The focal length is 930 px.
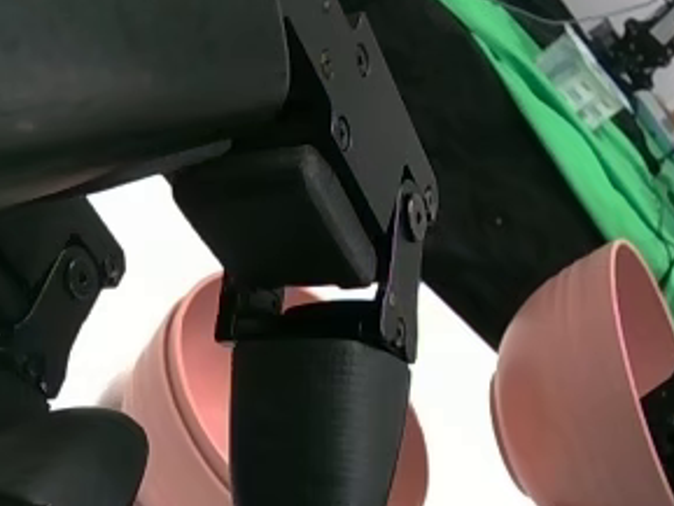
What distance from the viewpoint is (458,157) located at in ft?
3.33

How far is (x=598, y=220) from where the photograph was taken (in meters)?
1.03

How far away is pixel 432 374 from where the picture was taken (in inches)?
24.48

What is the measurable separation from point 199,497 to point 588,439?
126mm

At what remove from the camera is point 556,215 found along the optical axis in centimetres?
103.6

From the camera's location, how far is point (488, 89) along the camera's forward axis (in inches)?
38.54

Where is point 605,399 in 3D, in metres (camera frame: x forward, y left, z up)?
(0.290, -0.084, -0.046)

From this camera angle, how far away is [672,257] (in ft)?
3.55

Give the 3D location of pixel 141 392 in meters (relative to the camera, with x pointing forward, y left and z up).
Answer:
(0.309, 0.067, -0.047)

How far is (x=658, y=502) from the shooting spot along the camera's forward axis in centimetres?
28.0

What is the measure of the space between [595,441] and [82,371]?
0.644 ft

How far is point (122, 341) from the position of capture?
0.39 m

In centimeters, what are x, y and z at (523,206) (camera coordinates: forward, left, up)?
(103.3, -20.4, 5.0)

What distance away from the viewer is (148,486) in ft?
0.99
